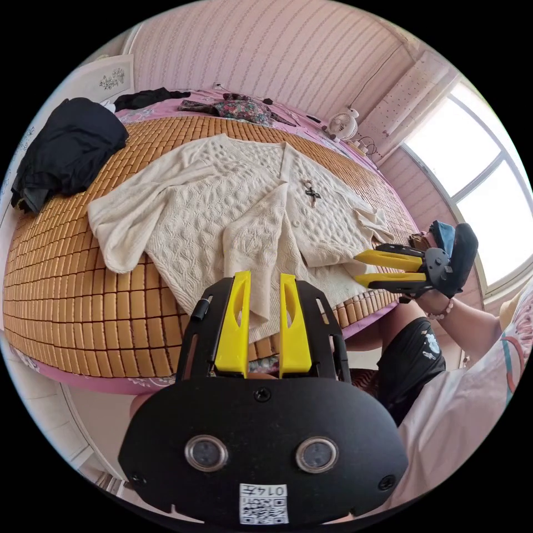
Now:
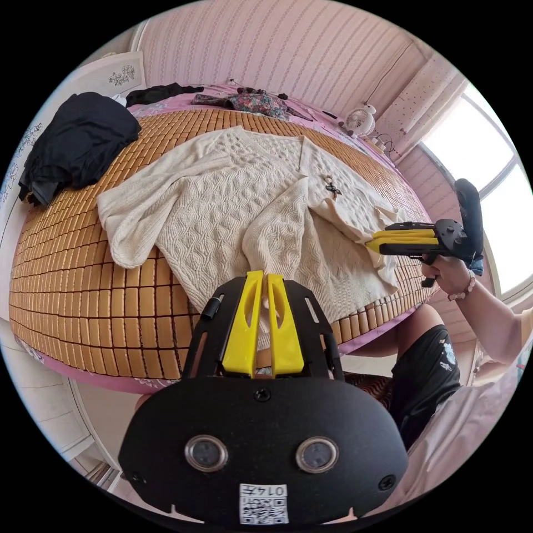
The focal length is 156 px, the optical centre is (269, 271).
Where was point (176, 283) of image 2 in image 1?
[164, 286]
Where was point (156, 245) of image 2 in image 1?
[145, 251]
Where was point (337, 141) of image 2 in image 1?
[319, 145]
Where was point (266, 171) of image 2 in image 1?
[247, 178]
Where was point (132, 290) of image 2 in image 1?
[124, 294]
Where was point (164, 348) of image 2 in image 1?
[155, 348]
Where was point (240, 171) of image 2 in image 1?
[223, 179]
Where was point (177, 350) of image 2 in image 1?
[167, 348]
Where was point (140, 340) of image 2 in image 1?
[132, 341]
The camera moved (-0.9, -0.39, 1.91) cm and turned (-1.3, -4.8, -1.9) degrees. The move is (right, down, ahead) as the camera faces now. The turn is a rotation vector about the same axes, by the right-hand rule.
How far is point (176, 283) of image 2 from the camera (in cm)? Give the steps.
In image 1: (164, 286)
Lens distortion: too large to triangulate
Depth ≈ 18.4 cm
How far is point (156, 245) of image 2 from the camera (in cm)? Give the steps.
In image 1: (145, 251)
Lens distortion: too large to triangulate
Depth ≈ 18.5 cm
